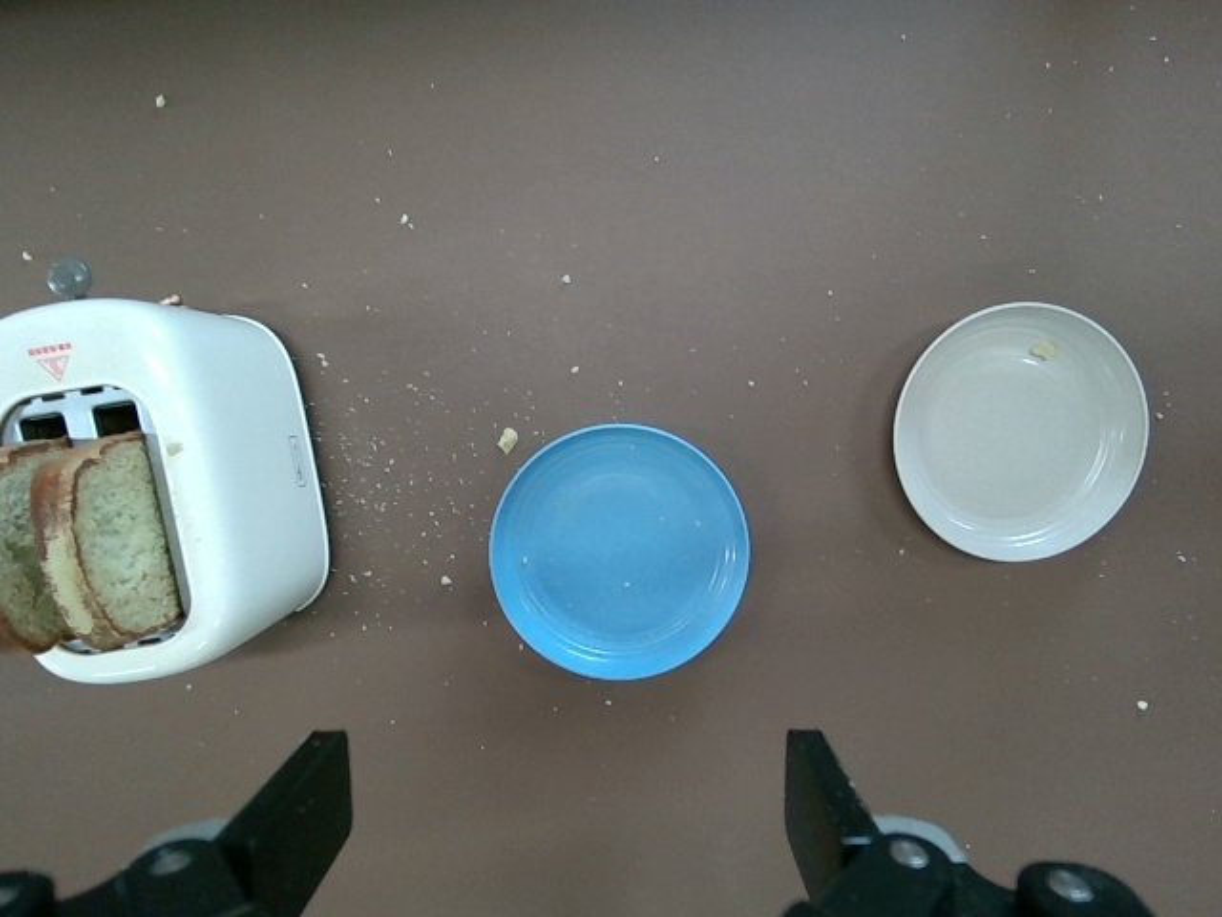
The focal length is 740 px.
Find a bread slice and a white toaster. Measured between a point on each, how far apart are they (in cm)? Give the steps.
Bread slice: at (104, 553), depth: about 38.1 cm
White toaster: at (90, 367), depth: about 41.0 cm
Gap in the image plane: about 10.4 cm
Depth gap = 41.0 - 38.1 = 2.9 cm
Straight-line distance = sqrt(gap in the image plane^2 + depth gap^2) = sqrt(10.4^2 + 2.9^2) = 10.8 cm
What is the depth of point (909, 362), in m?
0.572
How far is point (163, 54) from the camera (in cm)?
54.5
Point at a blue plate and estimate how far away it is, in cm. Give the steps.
Pixel: (621, 545)
Opposite edges: (528, 643), (710, 460)
Size in pixels = sqrt((710 - 528)^2 + (643 - 460)^2) = 258 px
Physical size: about 19.8 cm
Depth = focal length * physical size / size in pixels = 740 * 19.8 / 258 = 56.8 cm
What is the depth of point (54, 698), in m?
0.590
